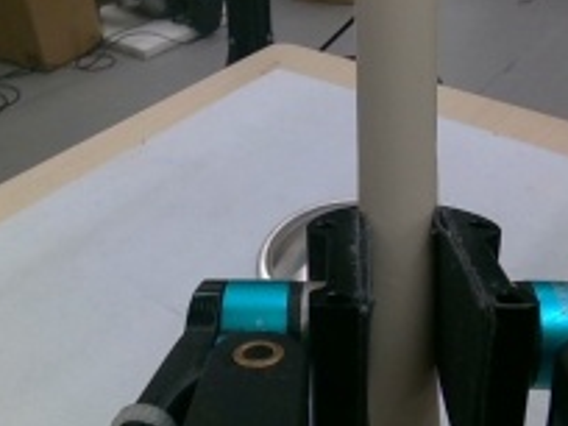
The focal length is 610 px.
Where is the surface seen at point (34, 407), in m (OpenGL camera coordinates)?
(-0.132, -0.104, -0.332)

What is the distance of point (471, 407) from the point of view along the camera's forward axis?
0.245 feet

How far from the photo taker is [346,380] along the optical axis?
7.5cm

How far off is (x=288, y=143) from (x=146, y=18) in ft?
7.095

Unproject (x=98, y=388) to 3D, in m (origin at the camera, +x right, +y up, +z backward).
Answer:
(-0.101, -0.097, -0.340)

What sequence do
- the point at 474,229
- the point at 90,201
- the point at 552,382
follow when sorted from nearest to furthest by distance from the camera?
the point at 552,382
the point at 474,229
the point at 90,201

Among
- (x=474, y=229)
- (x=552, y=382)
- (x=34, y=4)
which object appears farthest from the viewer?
(x=34, y=4)

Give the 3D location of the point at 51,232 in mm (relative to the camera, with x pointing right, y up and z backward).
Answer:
(-166, -14, -452)

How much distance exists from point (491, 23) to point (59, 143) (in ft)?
6.194

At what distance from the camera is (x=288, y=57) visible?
2.407 ft

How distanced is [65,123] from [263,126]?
1491mm

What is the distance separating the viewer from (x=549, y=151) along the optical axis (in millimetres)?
529

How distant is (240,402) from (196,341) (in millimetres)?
19

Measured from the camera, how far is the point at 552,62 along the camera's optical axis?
228.9 cm

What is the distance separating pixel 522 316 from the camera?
0.231 feet

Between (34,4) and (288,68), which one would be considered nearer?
(288,68)

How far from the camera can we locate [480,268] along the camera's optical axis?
80 mm

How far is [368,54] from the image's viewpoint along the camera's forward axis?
0.307 ft

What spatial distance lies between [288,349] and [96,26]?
246.6 centimetres

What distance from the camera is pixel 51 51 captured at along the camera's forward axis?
2199 millimetres

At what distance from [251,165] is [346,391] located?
0.446 m

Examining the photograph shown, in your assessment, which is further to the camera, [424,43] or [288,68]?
[288,68]

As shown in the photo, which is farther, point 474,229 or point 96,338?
point 96,338
